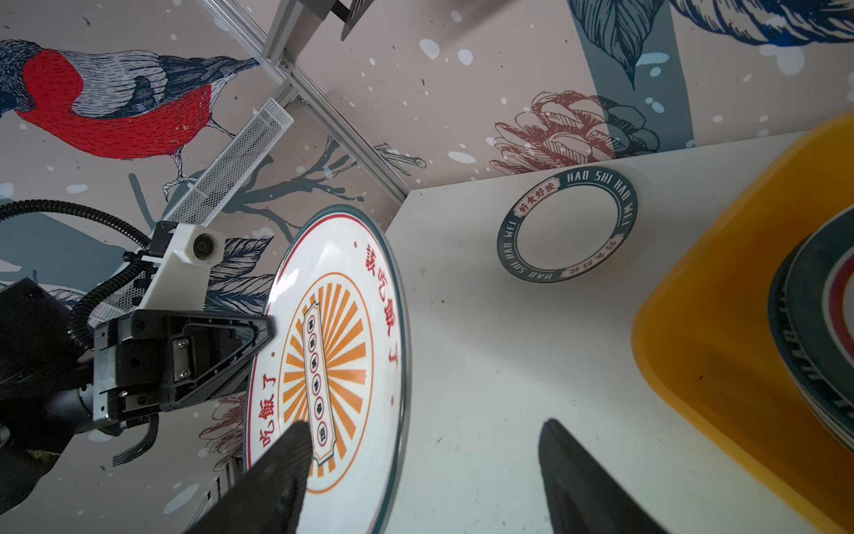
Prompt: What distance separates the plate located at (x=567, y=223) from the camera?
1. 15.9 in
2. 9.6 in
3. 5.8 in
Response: 1

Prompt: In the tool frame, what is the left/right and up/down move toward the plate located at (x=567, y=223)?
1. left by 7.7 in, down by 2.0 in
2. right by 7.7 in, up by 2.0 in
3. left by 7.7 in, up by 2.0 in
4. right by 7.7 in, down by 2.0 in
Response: 4

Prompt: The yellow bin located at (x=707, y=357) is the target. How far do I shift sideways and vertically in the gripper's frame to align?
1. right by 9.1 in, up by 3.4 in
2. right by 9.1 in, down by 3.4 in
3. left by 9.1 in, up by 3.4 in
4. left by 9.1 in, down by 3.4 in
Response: 2

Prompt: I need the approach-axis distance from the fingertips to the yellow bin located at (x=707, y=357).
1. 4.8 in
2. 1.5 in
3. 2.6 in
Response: 1

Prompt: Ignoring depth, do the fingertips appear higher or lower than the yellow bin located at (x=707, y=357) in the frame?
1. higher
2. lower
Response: 2

